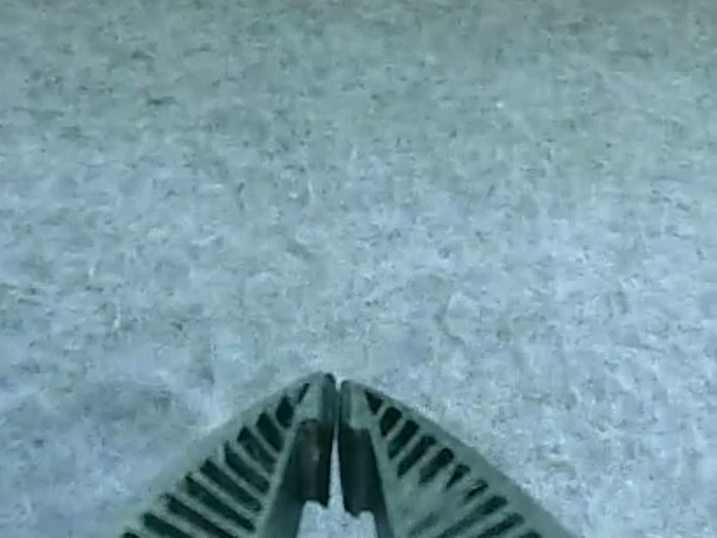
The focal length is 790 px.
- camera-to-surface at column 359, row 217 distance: 11 inches.
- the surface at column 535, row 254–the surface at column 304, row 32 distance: 5 inches.
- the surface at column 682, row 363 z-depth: 10 inches.
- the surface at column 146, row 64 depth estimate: 12 inches.
